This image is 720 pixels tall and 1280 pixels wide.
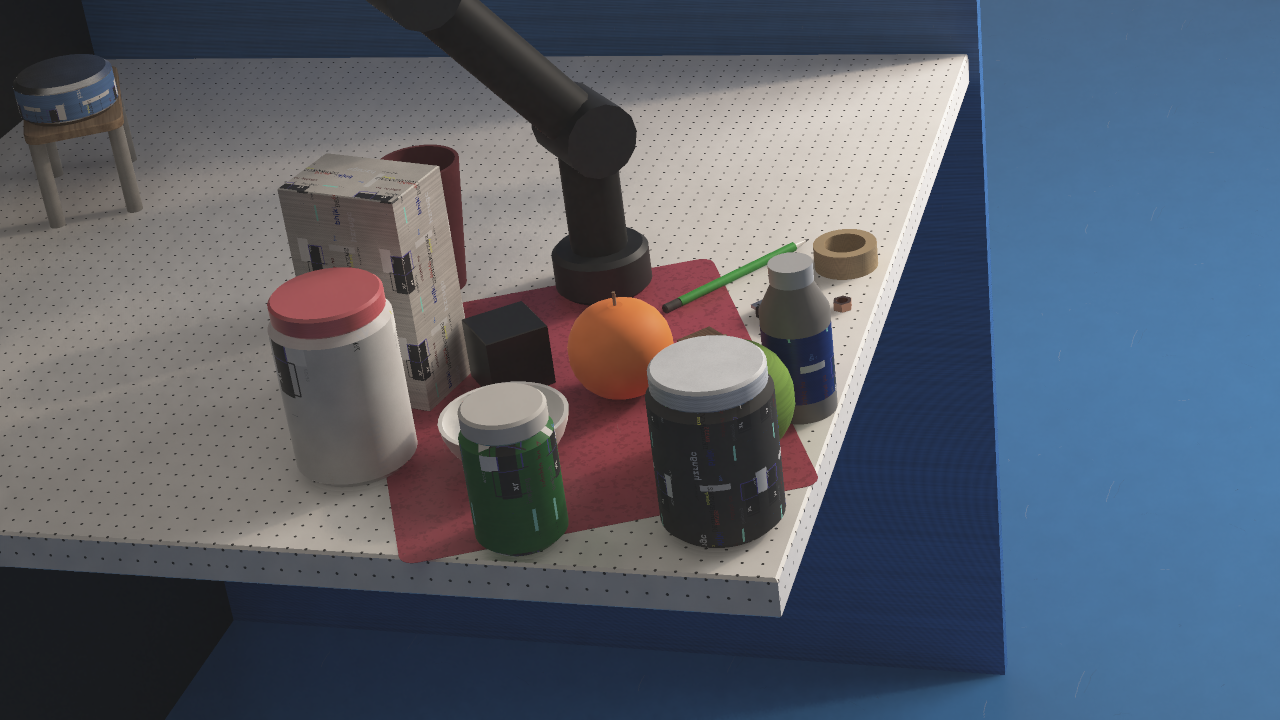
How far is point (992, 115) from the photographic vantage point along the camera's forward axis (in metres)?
3.69

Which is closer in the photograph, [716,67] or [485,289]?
[485,289]

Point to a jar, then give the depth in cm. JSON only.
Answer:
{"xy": [341, 377], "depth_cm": 146.9}

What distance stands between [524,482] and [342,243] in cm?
26.4

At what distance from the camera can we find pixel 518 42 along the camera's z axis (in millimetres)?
1602

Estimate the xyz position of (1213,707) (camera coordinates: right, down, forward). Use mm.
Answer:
(592, 359, 2317)

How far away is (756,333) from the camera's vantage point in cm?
164.1

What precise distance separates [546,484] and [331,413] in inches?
6.80

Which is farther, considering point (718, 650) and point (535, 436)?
point (718, 650)

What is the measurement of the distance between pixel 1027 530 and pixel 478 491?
1.36 meters

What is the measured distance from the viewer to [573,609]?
98.96 inches

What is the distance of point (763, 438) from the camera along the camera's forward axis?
4.502 feet

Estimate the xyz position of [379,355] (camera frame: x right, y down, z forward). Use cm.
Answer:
(-17.2, -0.3, 147.9)

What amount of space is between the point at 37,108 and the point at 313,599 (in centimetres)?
86.7

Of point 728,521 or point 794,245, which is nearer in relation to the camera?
point 728,521

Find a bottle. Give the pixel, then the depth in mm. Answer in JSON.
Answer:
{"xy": [800, 334], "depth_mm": 1487}

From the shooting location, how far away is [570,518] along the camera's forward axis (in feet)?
4.76

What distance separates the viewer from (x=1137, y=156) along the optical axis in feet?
11.45

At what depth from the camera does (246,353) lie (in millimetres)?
1704
